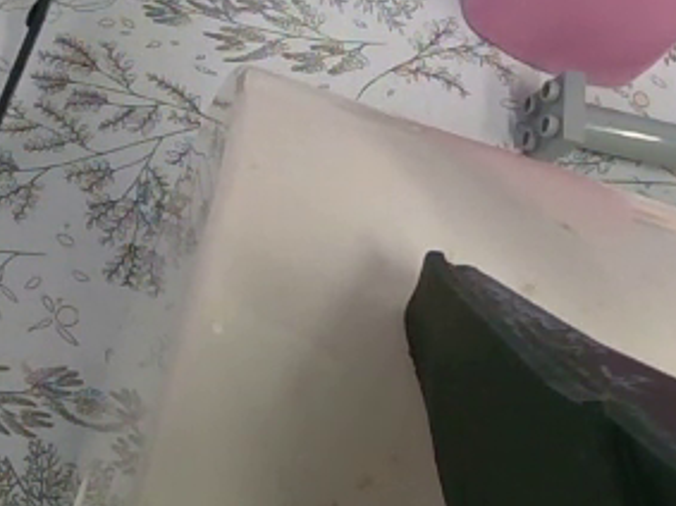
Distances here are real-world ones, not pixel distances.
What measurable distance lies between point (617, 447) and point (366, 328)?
68 mm

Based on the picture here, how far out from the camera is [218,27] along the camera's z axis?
0.427 meters

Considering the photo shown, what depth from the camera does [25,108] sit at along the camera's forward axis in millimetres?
392

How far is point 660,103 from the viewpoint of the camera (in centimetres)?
48.7

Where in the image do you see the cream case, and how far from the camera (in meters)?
(412,387), 0.154 meters

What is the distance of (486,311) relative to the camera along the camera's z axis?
12.5 cm

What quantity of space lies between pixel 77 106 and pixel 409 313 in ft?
0.901

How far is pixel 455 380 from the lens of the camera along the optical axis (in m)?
0.134

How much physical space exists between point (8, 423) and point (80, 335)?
1.62 inches

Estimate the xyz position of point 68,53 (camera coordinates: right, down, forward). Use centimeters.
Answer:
(-11.0, -8.1, 40.3)

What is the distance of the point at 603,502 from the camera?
9.2cm

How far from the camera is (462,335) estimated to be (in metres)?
0.130

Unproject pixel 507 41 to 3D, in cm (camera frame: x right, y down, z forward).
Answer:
(7.3, -9.4, 46.0)

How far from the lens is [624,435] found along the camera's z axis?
9.0 cm
